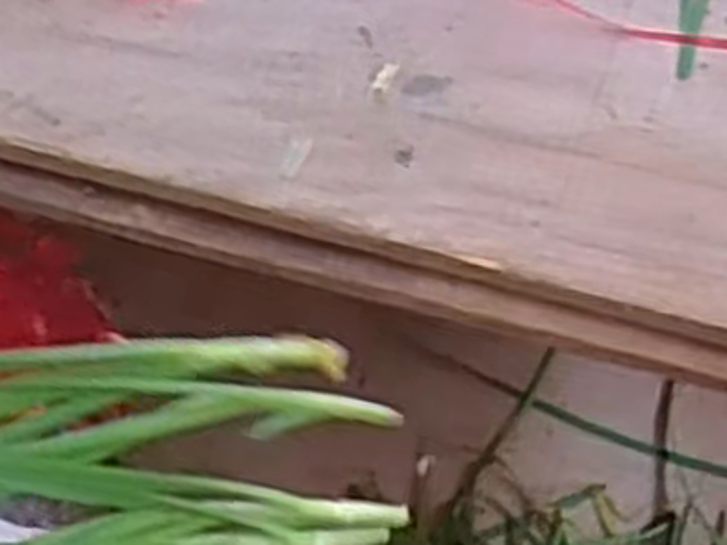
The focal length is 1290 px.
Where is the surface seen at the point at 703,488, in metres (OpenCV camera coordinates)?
(0.210, 0.134, 0.788)

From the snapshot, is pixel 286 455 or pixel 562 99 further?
pixel 286 455

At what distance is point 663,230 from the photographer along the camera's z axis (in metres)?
0.439

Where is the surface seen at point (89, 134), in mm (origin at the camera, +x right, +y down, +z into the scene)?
(-101, -51, 483)

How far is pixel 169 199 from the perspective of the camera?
0.475 m

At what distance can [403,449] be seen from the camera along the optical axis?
2.707 feet

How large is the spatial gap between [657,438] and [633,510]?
52 millimetres

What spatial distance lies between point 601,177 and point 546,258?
0.131 ft

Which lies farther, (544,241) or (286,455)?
(286,455)

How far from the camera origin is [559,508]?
2.587ft

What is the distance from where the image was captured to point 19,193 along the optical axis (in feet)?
1.651

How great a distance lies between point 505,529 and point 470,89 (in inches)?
15.15

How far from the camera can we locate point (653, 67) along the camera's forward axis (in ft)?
1.569

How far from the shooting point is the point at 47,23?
20.40 inches

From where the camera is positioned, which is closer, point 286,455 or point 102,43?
point 102,43

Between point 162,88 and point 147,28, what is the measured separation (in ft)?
0.099

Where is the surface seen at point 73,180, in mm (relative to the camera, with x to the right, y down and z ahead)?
(-109, -35, 493)

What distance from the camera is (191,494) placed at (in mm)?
313

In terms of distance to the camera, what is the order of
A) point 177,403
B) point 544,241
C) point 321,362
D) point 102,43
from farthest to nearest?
point 102,43, point 544,241, point 321,362, point 177,403

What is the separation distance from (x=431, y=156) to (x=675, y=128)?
0.088 meters

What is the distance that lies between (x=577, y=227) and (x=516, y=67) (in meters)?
0.075

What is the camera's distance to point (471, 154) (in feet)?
1.522

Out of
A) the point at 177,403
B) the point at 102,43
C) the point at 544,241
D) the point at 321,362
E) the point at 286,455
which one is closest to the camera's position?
the point at 177,403
